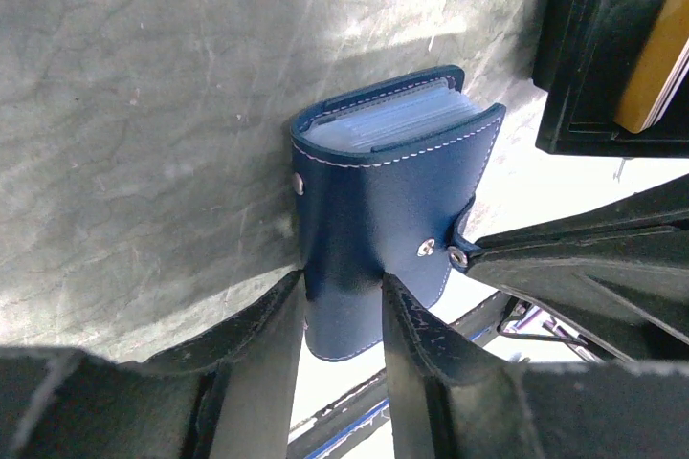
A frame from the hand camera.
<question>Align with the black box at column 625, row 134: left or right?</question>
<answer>right</answer>
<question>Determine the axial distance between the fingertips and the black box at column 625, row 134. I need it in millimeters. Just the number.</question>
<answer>58</answer>
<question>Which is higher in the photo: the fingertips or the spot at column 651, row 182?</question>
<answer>the spot at column 651, row 182</answer>
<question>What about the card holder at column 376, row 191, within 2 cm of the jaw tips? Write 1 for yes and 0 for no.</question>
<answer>0</answer>
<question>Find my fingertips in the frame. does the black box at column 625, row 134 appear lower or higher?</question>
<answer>higher</answer>
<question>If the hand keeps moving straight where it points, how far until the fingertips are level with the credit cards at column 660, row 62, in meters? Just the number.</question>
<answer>0.056</answer>
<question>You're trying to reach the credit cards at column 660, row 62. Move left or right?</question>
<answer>right</answer>
